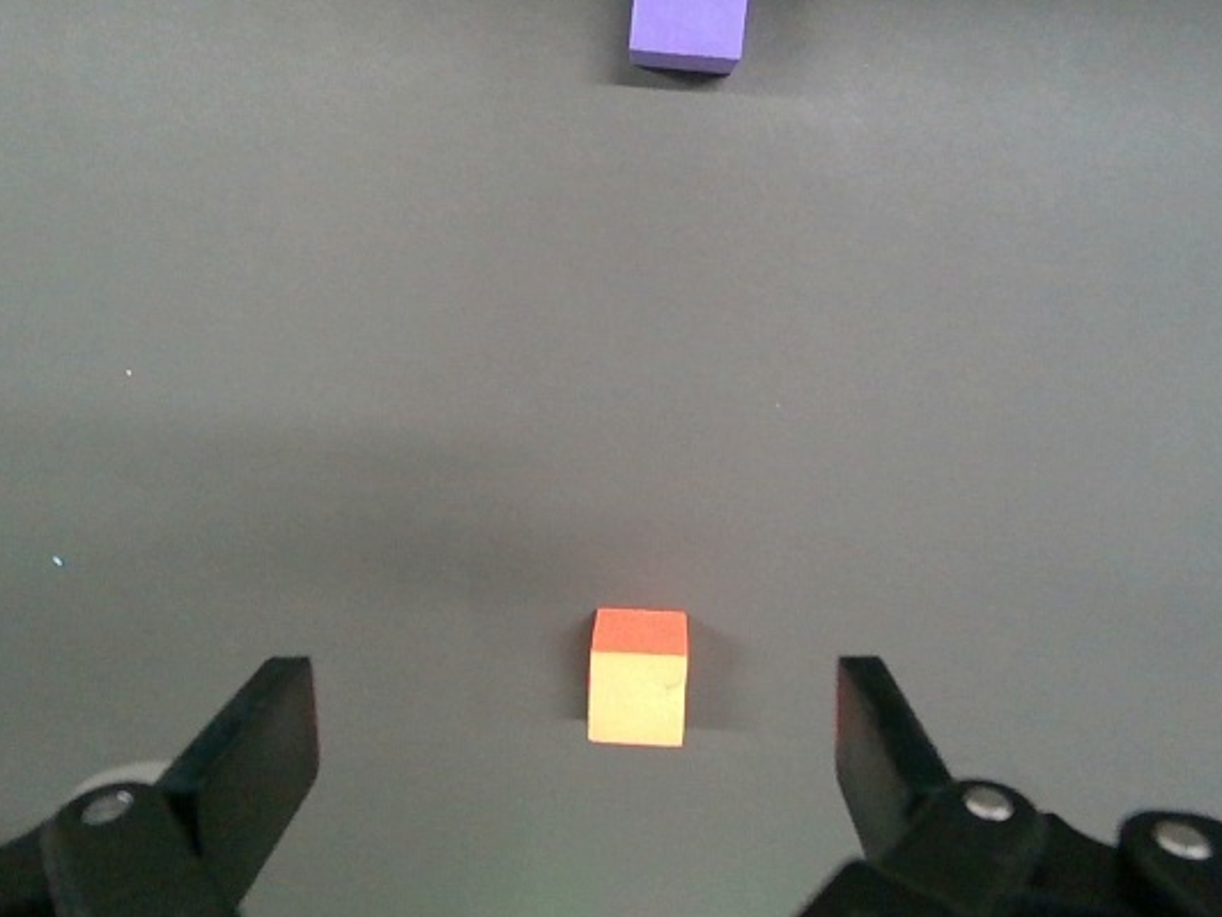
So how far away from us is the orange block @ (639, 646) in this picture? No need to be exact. Looks like 0.56 m.
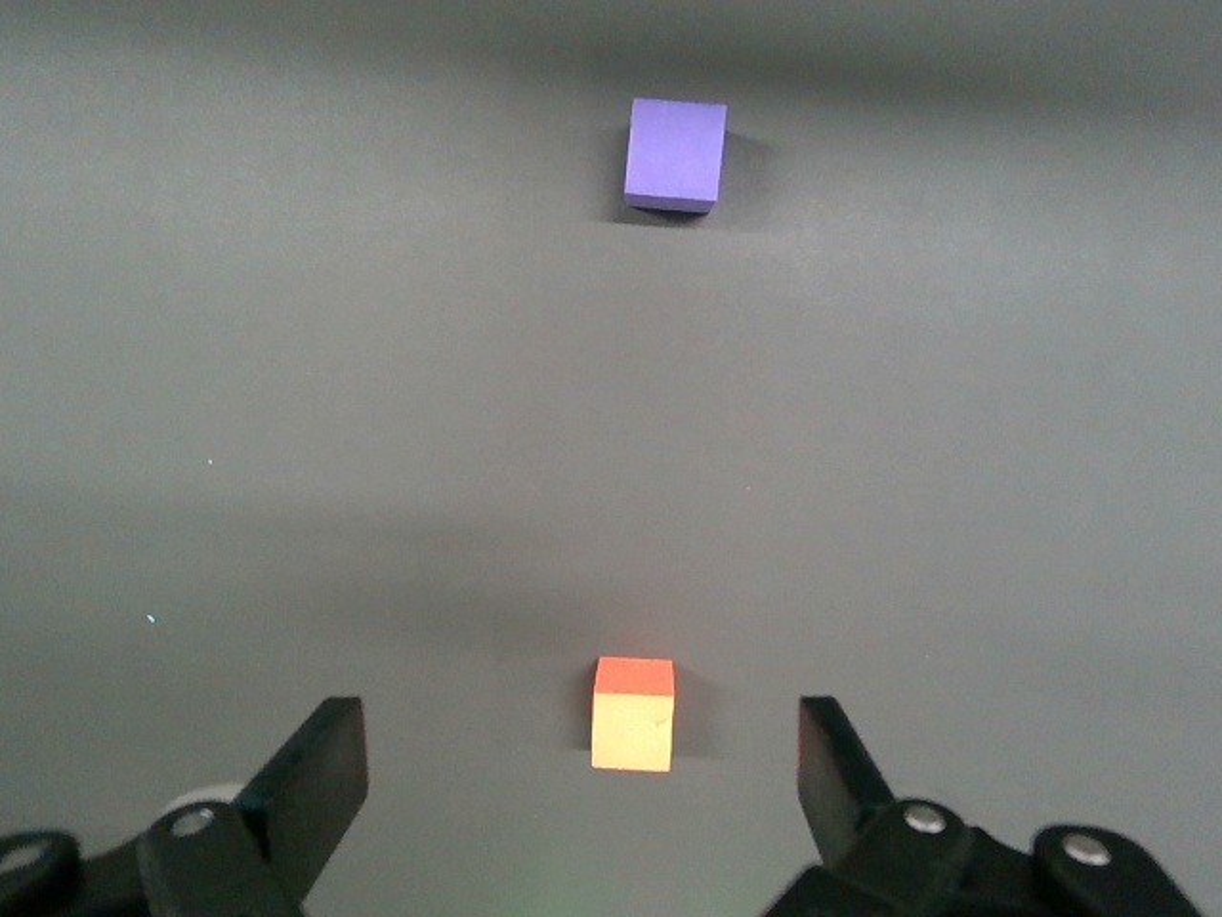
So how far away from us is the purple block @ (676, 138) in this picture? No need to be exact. Looks like 0.47 m.
